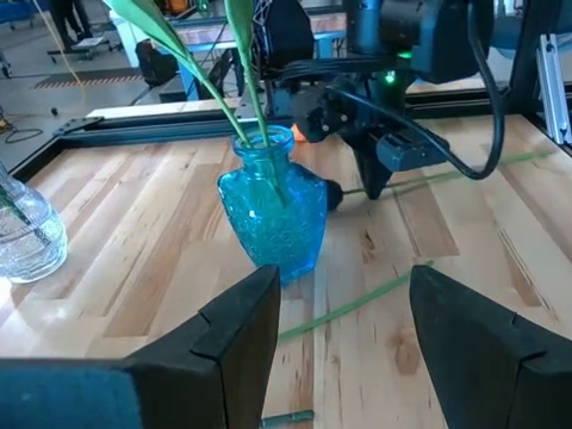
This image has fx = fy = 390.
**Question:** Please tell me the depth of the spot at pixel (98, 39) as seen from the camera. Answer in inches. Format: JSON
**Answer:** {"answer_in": 210.7}

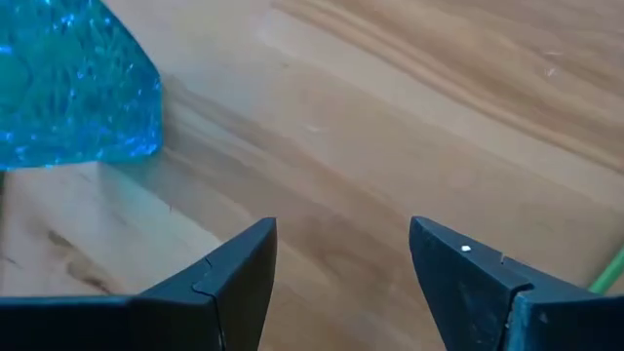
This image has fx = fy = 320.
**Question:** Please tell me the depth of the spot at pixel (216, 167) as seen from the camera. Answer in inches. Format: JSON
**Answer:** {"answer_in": 5.9}

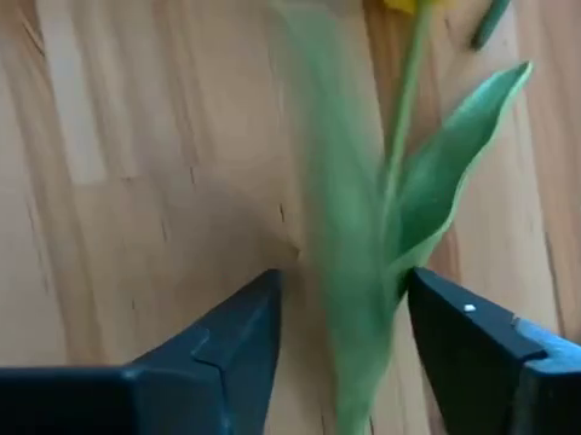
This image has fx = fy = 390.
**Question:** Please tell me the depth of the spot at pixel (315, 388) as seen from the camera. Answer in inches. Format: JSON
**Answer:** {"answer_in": 4.5}

